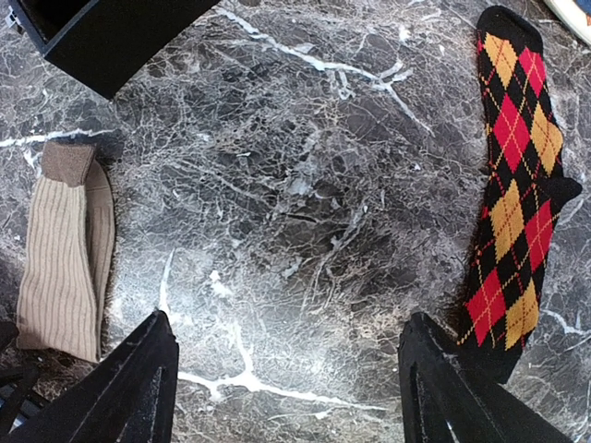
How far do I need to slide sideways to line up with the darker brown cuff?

0.148 m left

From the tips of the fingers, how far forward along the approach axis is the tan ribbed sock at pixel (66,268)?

0.087 m

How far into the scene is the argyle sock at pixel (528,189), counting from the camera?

0.184 m

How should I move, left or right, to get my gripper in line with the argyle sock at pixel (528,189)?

right

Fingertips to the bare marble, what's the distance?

0.132 m

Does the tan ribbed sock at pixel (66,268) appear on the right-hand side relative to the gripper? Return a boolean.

false

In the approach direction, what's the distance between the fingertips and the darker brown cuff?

0.113 m

